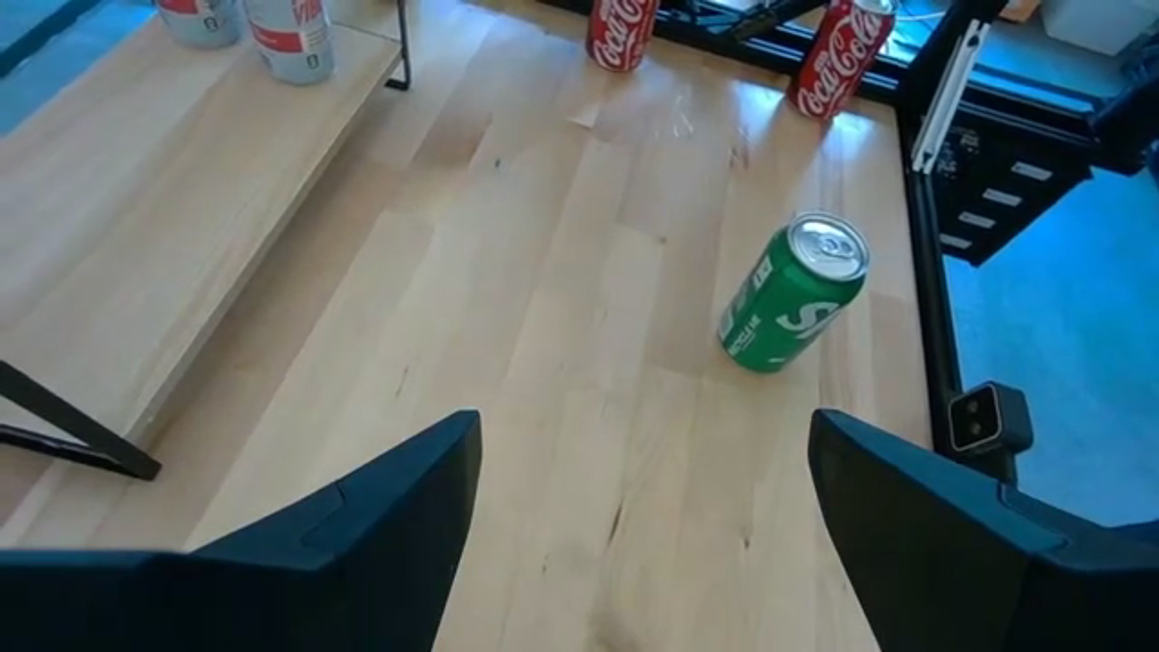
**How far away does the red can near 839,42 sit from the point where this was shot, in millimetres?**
578 millimetres

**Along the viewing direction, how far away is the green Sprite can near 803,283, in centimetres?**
36.3 centimetres

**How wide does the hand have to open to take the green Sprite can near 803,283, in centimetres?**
6.1 centimetres

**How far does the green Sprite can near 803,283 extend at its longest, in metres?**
0.126 metres

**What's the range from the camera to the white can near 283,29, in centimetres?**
43.4 centimetres

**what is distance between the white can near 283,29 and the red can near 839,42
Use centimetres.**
50.3 centimetres

